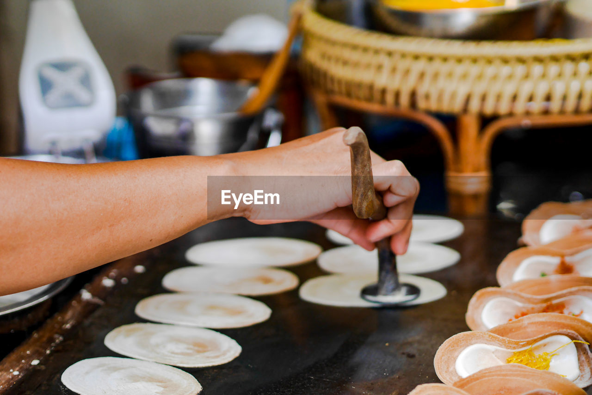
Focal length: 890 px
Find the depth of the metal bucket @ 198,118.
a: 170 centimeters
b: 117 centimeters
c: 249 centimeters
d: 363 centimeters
b
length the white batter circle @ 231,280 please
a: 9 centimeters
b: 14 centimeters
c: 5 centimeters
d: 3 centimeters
b
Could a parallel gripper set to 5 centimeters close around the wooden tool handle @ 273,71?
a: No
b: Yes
b
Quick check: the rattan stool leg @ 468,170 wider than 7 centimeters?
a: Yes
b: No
b
